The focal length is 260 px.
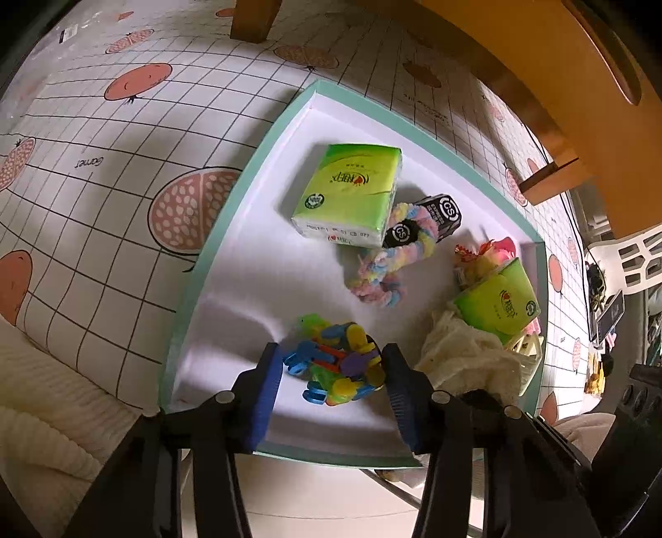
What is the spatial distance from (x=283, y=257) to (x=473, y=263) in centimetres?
14.0

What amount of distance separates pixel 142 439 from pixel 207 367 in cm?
6.8

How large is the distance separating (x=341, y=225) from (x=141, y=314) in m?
0.120

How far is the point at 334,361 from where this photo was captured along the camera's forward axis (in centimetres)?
10.8

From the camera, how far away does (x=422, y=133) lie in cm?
17.1

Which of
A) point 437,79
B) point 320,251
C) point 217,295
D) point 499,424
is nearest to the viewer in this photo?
point 499,424

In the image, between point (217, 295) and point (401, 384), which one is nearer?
point (401, 384)

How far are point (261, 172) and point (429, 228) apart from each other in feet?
0.354

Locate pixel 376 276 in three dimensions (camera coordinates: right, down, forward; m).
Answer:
(0.026, -0.004, 0.138)

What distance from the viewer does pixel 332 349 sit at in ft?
0.362

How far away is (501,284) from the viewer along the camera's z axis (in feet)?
0.469

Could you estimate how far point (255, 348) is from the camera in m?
0.128

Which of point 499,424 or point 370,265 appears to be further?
point 370,265

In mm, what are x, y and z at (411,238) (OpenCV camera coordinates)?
(50, -28, 147)

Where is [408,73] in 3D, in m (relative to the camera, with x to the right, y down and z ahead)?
(0.109, -0.294, 0.249)

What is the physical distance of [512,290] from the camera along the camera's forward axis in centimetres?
14.1

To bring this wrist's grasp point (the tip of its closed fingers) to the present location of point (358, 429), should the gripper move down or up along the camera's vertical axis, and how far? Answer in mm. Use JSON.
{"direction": "down", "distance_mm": 54}

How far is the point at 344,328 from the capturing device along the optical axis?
0.117 m

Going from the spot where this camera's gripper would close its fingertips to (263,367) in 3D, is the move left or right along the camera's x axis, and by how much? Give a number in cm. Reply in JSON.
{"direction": "left", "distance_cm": 2.6}

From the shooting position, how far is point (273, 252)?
141 mm

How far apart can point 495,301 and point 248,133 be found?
0.673ft

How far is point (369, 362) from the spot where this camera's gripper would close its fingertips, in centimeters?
2.8

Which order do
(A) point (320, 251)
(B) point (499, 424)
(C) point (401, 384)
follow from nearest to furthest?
1. (B) point (499, 424)
2. (C) point (401, 384)
3. (A) point (320, 251)

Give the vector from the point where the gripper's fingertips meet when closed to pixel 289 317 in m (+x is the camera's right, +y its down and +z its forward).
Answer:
(-0.022, -0.017, 0.007)

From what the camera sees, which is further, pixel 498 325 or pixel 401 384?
pixel 498 325

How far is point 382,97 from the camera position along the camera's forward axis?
210mm

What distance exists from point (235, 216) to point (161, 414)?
0.355 feet
